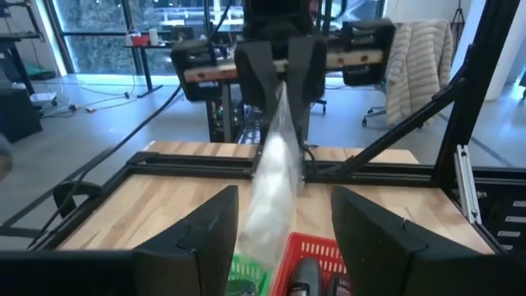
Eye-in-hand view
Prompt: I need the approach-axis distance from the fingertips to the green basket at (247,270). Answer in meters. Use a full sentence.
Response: The fingertips would come level with the green basket at (247,270) after a forward move of 0.181 meters.

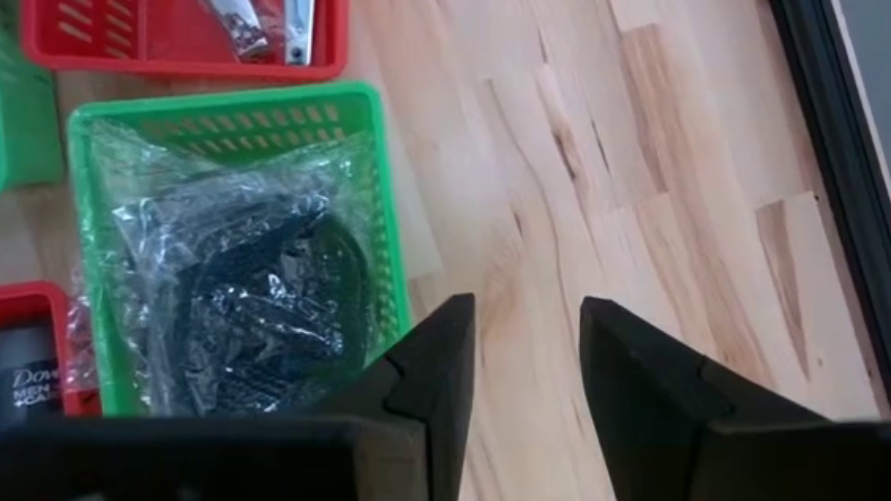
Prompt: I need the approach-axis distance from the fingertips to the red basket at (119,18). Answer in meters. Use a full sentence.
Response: The fingertips would come level with the red basket at (119,18) after a forward move of 0.148 meters.

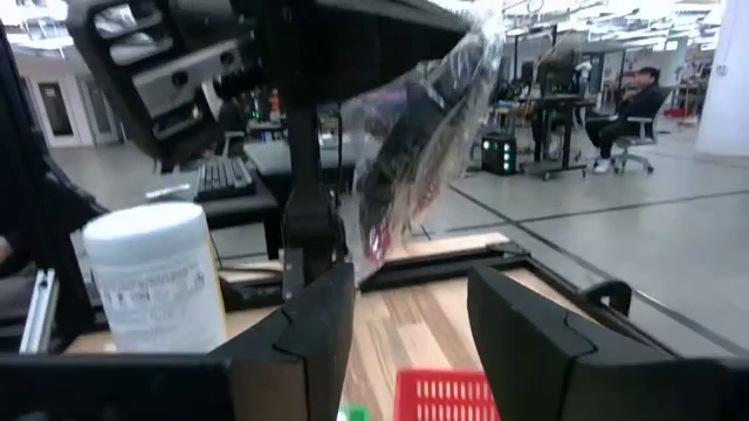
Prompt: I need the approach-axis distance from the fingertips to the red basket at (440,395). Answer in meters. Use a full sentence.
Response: The fingertips would come level with the red basket at (440,395) after a forward move of 0.187 meters.

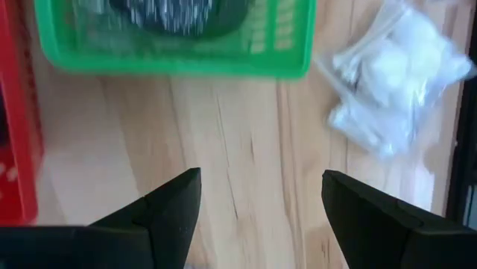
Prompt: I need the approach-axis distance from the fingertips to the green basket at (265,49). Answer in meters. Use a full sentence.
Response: The fingertips would come level with the green basket at (265,49) after a forward move of 0.060 meters.

